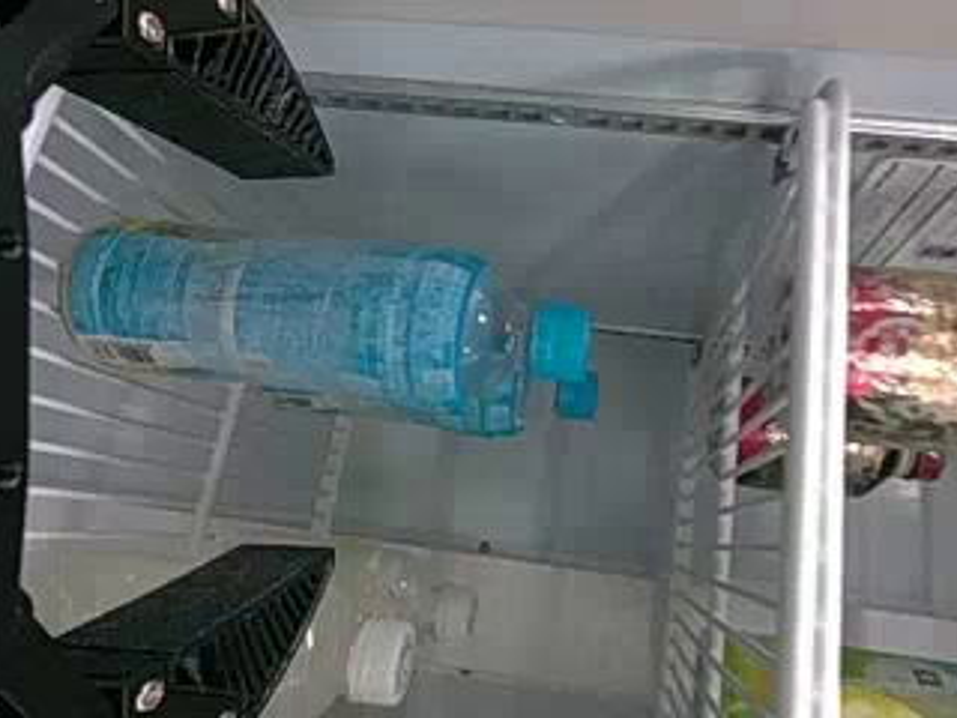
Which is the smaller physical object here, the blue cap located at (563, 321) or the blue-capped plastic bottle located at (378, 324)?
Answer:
the blue cap
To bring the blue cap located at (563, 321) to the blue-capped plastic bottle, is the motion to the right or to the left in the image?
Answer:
left
